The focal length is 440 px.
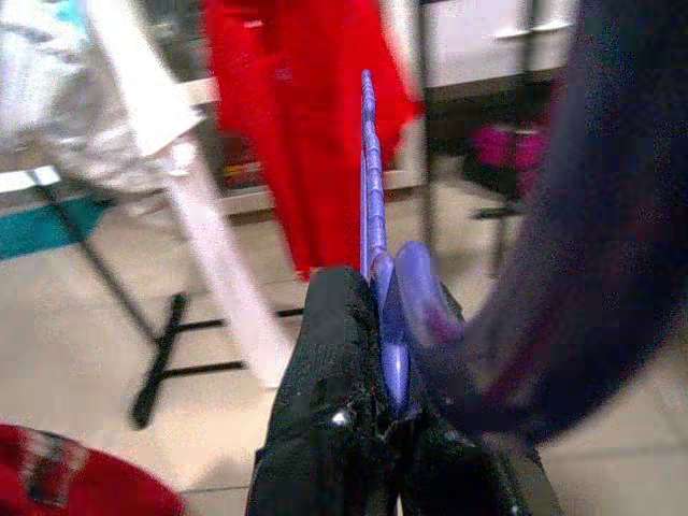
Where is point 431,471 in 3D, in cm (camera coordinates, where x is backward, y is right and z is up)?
(-6.5, 1.3, -3.3)

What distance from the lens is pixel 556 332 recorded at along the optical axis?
65 millimetres

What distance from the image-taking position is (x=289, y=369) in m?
0.067

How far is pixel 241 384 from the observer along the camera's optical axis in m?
0.929

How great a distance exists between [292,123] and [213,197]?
16.8 centimetres

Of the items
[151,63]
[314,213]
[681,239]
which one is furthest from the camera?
[314,213]

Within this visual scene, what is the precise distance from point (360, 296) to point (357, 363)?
0.016 m

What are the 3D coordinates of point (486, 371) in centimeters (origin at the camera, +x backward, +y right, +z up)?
(-6.8, 2.2, -1.8)

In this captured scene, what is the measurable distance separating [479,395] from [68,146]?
0.696 m

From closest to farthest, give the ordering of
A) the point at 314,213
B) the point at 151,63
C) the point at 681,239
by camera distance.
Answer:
the point at 681,239
the point at 151,63
the point at 314,213

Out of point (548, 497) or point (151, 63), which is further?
point (151, 63)

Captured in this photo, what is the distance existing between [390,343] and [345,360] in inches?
0.41

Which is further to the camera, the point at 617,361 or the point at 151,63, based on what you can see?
the point at 151,63

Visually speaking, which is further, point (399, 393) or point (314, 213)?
point (314, 213)

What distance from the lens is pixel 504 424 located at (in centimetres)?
6.7

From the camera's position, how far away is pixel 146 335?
102.9 cm

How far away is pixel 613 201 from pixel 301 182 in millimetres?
712

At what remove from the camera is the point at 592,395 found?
2.62 inches

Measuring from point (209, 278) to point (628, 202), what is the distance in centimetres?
73.2

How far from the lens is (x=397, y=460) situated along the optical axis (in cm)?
6.4

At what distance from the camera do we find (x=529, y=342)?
2.61 inches

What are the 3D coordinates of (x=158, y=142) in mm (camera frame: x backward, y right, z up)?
(-553, -237, 143)

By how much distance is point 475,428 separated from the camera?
6.6 cm
